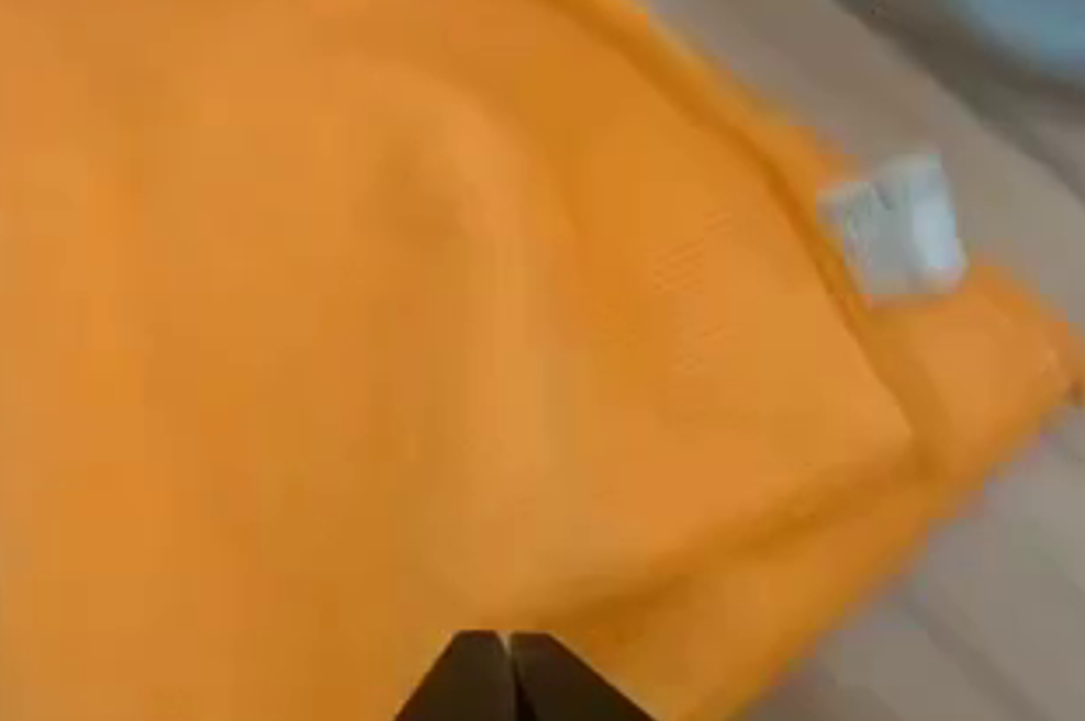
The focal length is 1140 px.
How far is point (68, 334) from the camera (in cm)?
20.0
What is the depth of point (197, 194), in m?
0.206
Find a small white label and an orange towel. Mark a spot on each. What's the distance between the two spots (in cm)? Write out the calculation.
Small white label: pixel (887, 211), depth ≈ 19.2 cm
Orange towel: pixel (239, 260), depth ≈ 20.2 cm
Offset across the image ≈ 11.2 cm
Depth offset = 20.2 - 19.2 = 1.0 cm
Straight-line distance = √(offset across the image² + depth offset²) = √(11.2² + 1.0²) = 11.2 cm
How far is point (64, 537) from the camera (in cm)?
19.1
